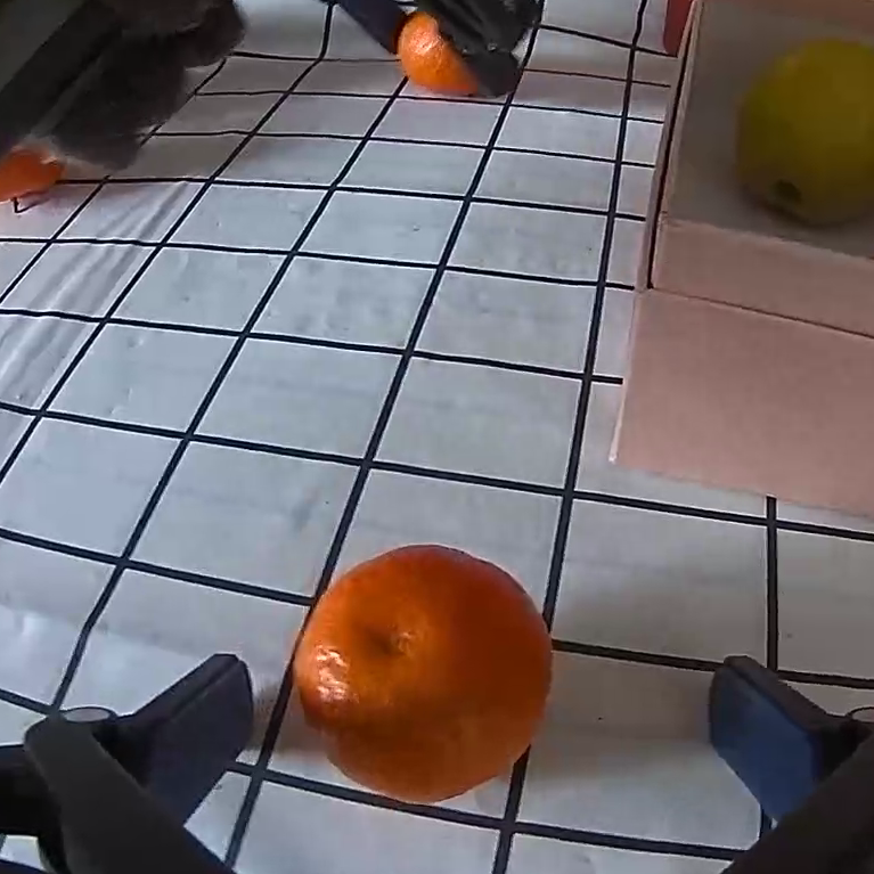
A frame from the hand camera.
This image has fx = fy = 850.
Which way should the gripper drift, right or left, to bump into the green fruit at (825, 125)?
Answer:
right
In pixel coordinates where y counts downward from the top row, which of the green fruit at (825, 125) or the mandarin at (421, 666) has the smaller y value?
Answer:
the green fruit
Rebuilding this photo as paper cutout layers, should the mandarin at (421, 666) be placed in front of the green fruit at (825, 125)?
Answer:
yes
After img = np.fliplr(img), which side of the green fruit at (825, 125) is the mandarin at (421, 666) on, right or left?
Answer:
right
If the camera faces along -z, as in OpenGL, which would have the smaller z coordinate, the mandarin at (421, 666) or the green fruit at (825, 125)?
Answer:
the green fruit
